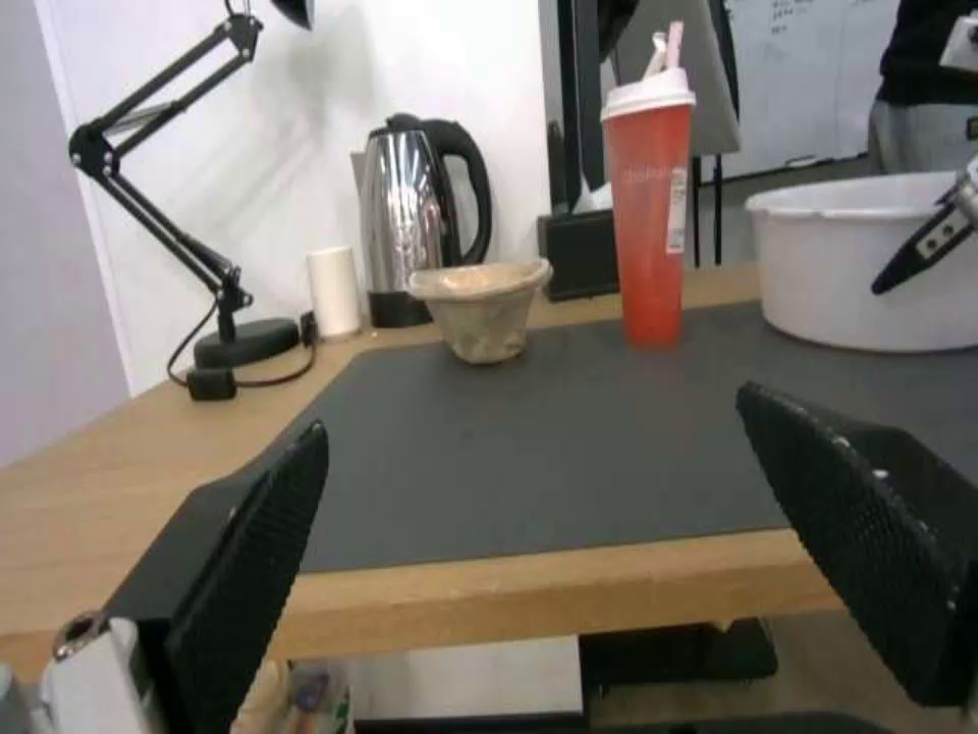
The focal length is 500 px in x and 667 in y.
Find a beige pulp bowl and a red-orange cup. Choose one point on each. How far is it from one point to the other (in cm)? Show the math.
Beige pulp bowl: pixel (484, 306), depth: about 46.5 cm
Red-orange cup: pixel (648, 214), depth: about 46.8 cm
Offset across the image: about 16.8 cm
Depth offset = 46.8 - 46.5 = 0.3 cm
Total distance = sqrt(offset across the image^2 + depth offset^2) = sqrt(16.8^2 + 0.3^2) = 16.8 cm
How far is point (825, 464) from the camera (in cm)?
9.2
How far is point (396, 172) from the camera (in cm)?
72.8
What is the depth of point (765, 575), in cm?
20.2
